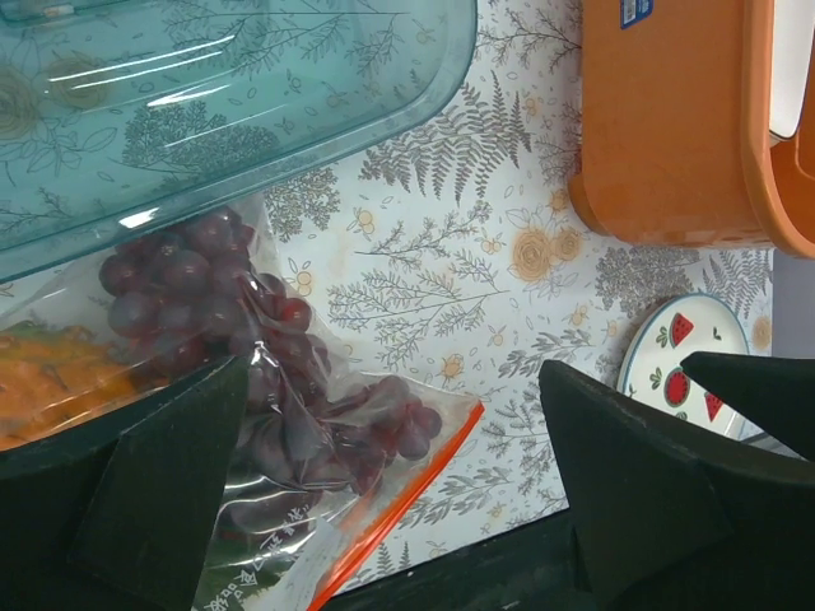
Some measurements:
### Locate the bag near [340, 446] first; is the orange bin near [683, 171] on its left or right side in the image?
Right

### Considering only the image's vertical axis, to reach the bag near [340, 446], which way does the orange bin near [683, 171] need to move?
Down

